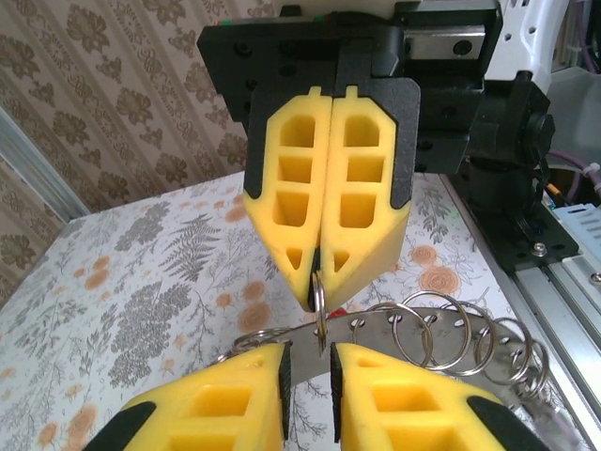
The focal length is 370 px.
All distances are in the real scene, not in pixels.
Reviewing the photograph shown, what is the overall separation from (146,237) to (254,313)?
0.298 meters

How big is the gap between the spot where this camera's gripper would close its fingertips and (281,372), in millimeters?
19

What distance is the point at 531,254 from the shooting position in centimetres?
35.5

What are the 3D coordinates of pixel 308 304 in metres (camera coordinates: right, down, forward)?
(0.001, 0.023, 0.107)

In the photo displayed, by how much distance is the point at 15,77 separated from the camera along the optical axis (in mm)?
633

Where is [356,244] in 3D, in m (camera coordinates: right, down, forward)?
(0.015, 0.005, 0.104)

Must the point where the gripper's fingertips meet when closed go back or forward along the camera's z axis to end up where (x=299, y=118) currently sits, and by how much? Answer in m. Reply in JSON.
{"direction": "forward", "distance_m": 0.021}

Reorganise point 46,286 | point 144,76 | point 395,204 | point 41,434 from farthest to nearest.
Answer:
point 144,76 > point 46,286 > point 41,434 > point 395,204

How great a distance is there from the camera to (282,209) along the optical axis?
11.5 centimetres

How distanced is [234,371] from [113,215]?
735 mm

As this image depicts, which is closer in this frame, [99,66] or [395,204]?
[395,204]

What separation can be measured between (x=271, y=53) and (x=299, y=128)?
0.031 meters

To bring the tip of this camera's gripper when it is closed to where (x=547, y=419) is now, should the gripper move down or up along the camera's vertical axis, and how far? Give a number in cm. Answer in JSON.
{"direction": "down", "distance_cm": 10.3}

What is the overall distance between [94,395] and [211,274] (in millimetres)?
185

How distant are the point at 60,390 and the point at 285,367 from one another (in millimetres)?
459

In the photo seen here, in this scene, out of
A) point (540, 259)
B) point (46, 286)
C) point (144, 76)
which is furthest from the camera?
point (144, 76)

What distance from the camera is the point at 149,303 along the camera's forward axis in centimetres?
48.3

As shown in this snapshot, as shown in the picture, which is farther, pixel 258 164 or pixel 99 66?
pixel 99 66

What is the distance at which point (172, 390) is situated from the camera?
67 mm

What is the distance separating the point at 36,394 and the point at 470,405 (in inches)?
20.60

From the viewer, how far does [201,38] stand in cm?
12.6

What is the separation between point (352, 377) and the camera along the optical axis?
2.79 inches

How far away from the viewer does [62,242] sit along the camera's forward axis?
692mm

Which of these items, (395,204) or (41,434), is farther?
(41,434)

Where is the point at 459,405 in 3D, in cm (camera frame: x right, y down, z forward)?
(2.6, 3.0, 6.1)

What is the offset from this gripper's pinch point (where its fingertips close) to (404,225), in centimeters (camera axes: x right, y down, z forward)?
(2.8, -3.4, 1.4)

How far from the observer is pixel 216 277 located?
482mm
